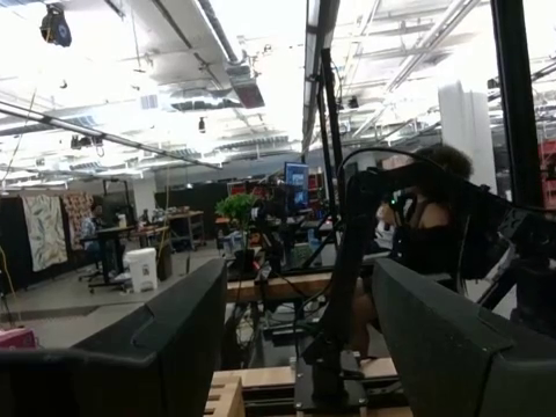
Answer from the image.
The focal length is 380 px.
- depth at the point at (80, 327): 3.8 metres
- est. distance the point at (372, 57) to the point at (271, 241): 4.0 metres
- the point at (271, 241) range from camera: 1.9 metres
- additional distance the point at (372, 57) beyond the point at (512, 344): 5.0 metres
- farther from lens, the point at (218, 121) or the point at (550, 144): the point at (218, 121)
- true distance the point at (218, 121) to the point at (419, 121): 2.9 metres
- the point at (419, 121) depth: 5.2 metres
